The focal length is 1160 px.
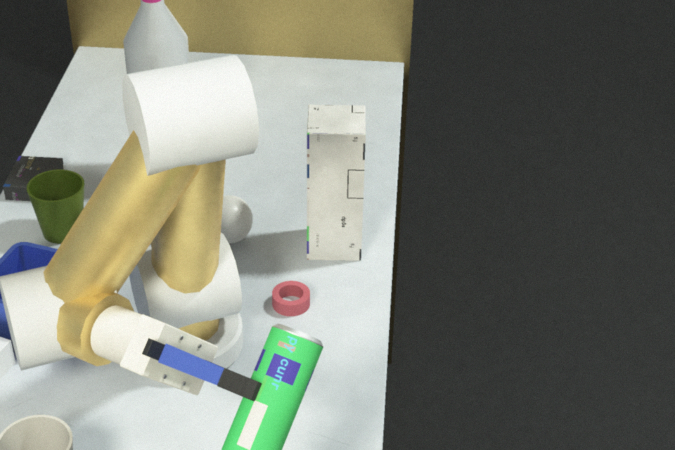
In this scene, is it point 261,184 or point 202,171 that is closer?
point 202,171

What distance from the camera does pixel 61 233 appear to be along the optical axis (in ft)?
5.23

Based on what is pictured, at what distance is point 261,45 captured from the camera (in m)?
2.04

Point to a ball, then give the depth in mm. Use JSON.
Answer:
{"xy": [235, 219], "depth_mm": 1573}

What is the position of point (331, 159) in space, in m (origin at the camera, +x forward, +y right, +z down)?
(1.489, -0.008, -0.084)

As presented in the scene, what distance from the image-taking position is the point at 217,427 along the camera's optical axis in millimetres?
1338

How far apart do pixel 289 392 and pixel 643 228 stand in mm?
1968

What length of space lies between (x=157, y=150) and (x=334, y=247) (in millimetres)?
505

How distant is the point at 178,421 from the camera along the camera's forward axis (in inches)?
52.94

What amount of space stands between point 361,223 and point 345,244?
0.04 metres

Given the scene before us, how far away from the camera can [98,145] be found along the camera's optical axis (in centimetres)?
180.8

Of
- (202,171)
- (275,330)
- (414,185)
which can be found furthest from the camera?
(414,185)

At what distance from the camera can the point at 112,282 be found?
3.950 ft

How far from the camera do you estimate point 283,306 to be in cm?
148.7

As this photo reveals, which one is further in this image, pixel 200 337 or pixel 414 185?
pixel 414 185

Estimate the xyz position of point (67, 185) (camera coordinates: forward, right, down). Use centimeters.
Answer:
(162.1, -37.7, -5.4)

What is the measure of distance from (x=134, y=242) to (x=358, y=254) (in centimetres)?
46.5

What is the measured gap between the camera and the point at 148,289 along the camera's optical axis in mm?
1324
